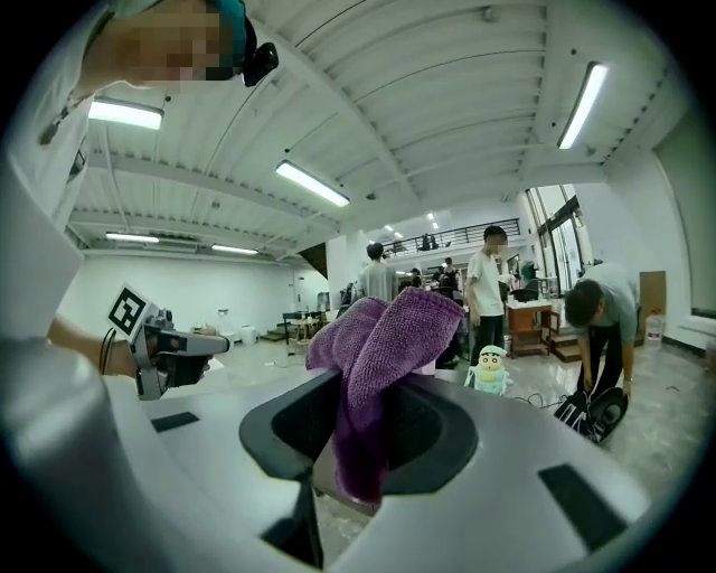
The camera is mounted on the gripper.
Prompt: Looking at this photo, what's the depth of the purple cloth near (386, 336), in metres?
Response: 0.08

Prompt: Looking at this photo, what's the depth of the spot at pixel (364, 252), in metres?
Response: 3.78

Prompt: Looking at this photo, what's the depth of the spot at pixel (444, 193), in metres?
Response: 2.59

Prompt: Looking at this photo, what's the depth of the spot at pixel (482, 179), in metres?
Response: 2.22

